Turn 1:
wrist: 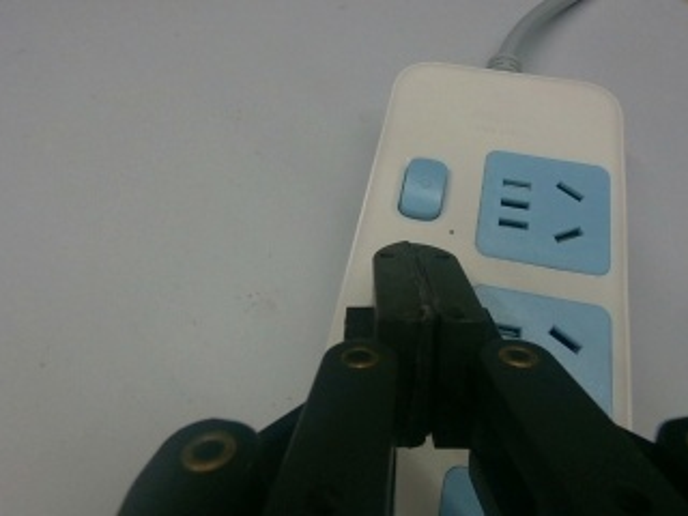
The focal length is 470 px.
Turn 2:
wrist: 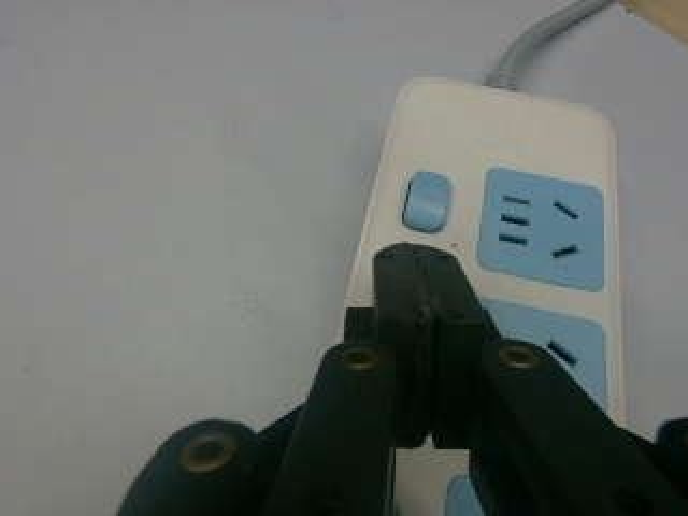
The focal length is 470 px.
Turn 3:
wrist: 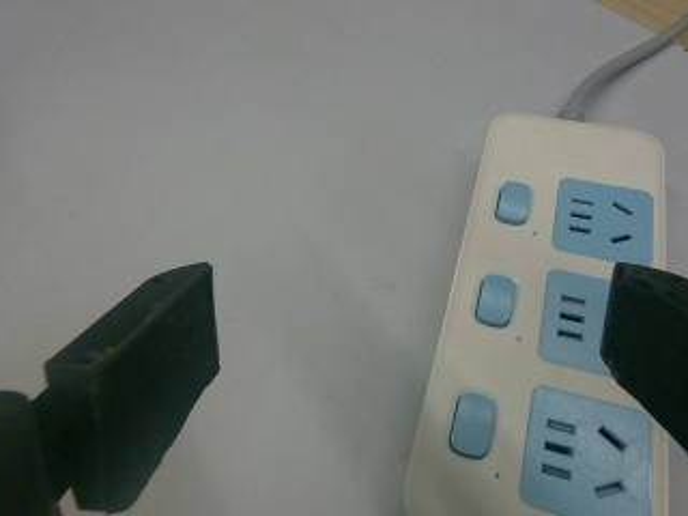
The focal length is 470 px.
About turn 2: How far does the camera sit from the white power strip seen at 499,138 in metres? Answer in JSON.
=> {"answer_m": 0.142}
